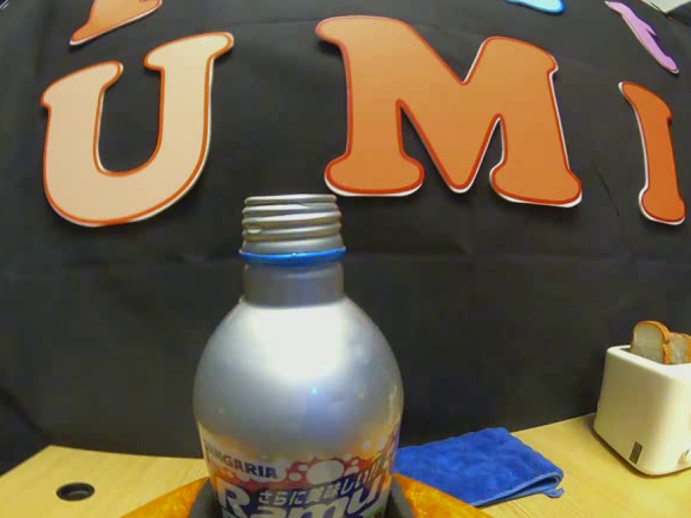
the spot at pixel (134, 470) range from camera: 36 cm
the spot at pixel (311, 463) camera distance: 8 cm
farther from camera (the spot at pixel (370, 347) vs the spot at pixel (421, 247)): the spot at pixel (421, 247)
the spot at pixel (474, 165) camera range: 43 cm
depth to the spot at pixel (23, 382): 36 cm
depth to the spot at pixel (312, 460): 8 cm
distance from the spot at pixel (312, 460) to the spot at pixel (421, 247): 37 cm
